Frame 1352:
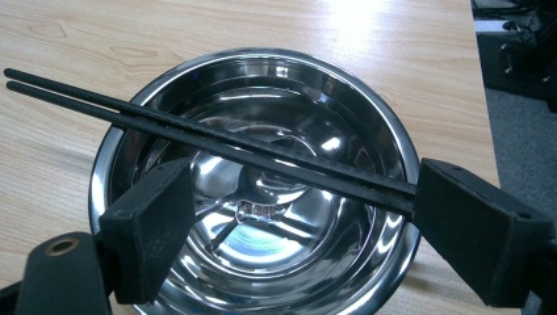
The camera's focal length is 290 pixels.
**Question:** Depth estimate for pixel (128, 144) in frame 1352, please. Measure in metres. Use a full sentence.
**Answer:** The distance between the lens and pixel (128, 144) in frame 1352 is 0.123 meters.

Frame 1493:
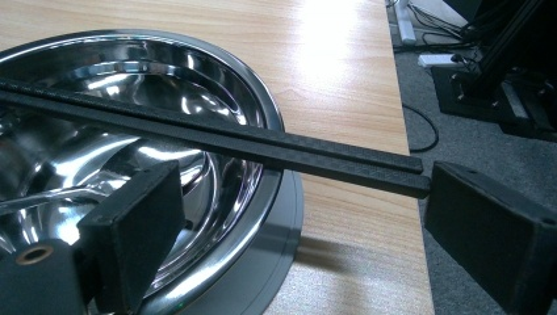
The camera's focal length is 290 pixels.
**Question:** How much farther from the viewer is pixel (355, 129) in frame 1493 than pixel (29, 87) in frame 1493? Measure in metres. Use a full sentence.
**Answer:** Seen from the camera, pixel (355, 129) in frame 1493 lies further off than pixel (29, 87) in frame 1493 by about 0.063 meters.

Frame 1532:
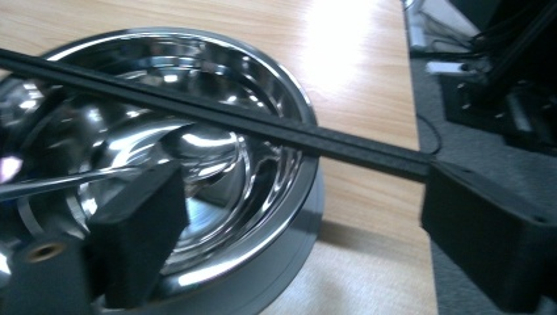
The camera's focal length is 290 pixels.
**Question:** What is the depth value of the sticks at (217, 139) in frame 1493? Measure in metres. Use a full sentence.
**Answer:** The sticks at (217, 139) in frame 1493 has a depth from the camera of 0.091 meters.

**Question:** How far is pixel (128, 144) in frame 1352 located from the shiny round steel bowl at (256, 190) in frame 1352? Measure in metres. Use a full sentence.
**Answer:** The vector from pixel (128, 144) in frame 1352 to the shiny round steel bowl at (256, 190) in frame 1352 has a length of 0.065 meters.

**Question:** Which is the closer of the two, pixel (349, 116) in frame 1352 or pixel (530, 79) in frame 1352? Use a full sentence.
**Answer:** Measured from the camera, the closer of pixel (349, 116) in frame 1352 and pixel (530, 79) in frame 1352 is pixel (349, 116) in frame 1352.

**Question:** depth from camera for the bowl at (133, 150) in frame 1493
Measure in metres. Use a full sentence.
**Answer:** The camera is separated from the bowl at (133, 150) in frame 1493 by 0.128 meters.

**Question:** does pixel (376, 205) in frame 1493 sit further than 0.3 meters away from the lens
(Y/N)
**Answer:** N

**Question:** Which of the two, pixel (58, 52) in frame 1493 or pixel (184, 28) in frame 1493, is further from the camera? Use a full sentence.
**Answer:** Ranking pixel (58, 52) in frame 1493 and pixel (184, 28) in frame 1493 by depth, the farther comes out as pixel (184, 28) in frame 1493.

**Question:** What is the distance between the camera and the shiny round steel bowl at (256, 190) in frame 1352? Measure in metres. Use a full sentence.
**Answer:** In camera coordinates, the shiny round steel bowl at (256, 190) in frame 1352 has a depth of 0.152 meters.

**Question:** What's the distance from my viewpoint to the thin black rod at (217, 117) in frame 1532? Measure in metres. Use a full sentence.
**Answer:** The depth at the thin black rod at (217, 117) in frame 1532 is 0.105 meters.

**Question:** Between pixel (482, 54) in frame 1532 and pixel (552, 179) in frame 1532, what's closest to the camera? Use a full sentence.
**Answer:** Of pixel (482, 54) in frame 1532 and pixel (552, 179) in frame 1532, the lower depth value goes to pixel (552, 179) in frame 1532.

